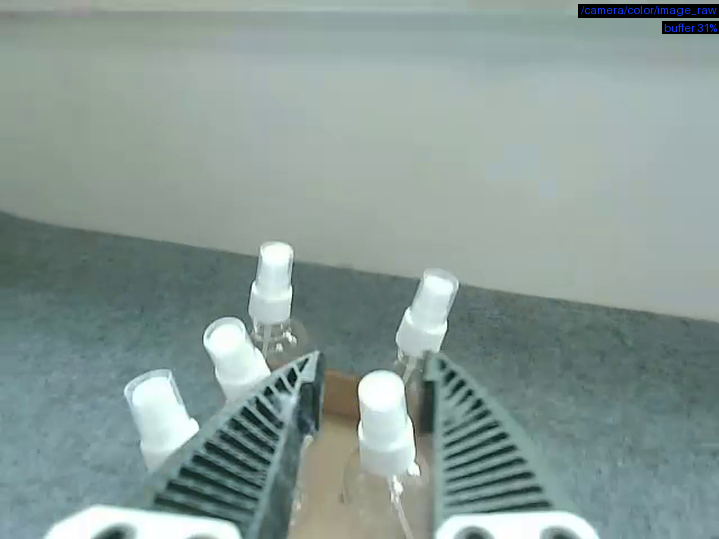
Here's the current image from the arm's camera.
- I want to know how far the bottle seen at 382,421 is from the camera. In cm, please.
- ~18.5 cm.
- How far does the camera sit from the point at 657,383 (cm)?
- ~36.7 cm.
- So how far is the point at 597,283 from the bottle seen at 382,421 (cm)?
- ~31.3 cm.
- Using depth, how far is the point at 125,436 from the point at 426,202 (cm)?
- ~29.0 cm.
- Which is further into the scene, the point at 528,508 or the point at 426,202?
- The point at 426,202.
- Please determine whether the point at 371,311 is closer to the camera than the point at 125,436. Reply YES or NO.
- NO.
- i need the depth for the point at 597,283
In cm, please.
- ~43.2 cm.
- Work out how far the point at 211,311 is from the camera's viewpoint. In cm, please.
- ~45.4 cm.
